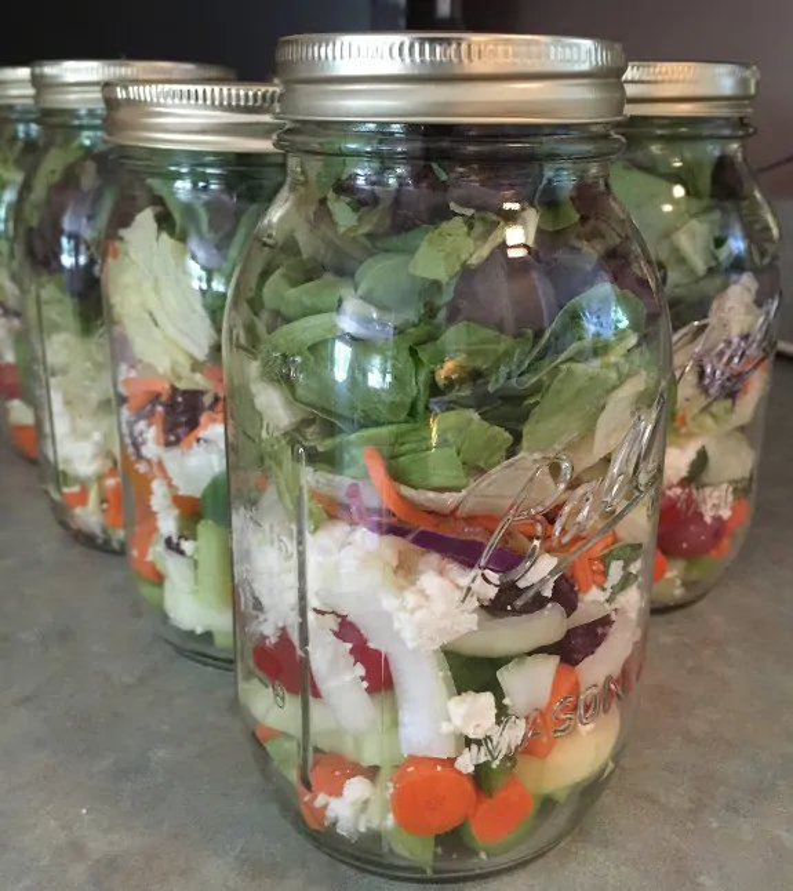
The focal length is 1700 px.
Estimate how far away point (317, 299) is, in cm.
36.1
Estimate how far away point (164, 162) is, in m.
0.43
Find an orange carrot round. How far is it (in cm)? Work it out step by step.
Position in the image: (546, 713)
Edges: (533, 756), (571, 665)
Span in pixels = √((571 - 533)² + (756 - 665)²) = 99 px
Real span ≈ 2.2 cm
Depth = focal length · real span / span in pixels = 1700 · 2.2 / 99 = 37.8 cm
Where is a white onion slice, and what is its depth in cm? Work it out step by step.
Position in the image: (512, 633)
Edges: (447, 648), (566, 621)
Span in pixels = √((566 - 447)² + (648 - 621)²) = 122 px
Real span ≈ 2.6 cm
Depth = focal length · real span / span in pixels = 1700 · 2.6 / 122 = 36.2 cm
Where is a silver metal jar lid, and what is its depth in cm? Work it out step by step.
Position in the image: (450, 79)
Edges: (279, 76), (621, 84)
Span in pixels = √((621 - 279)² + (84 - 76)²) = 342 px
Real span ≈ 6.8 cm
Depth = focal length · real span / span in pixels = 1700 · 6.8 / 342 = 33.8 cm
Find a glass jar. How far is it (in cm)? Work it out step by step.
Position in the image: (444, 448)
Edges: (430, 876), (458, 35)
Span in pixels = √((458 - 430)² + (876 - 35)²) = 841 px
Real span ≈ 18.1 cm
Depth = focal length · real span / span in pixels = 1700 · 18.1 / 841 = 36.6 cm
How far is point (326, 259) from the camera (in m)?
0.36
